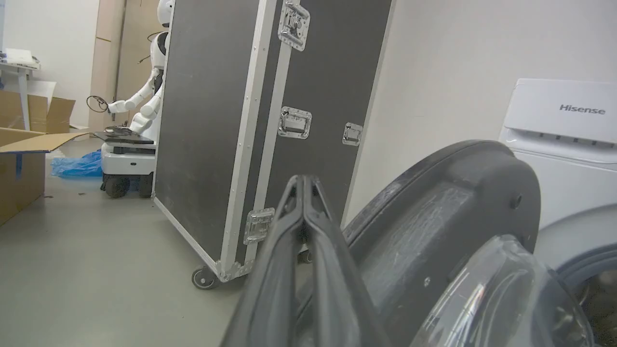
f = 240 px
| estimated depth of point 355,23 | 37.7 in. |
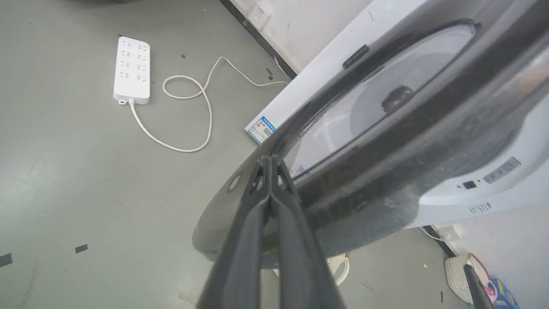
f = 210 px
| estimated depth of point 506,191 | 18.7 in. |
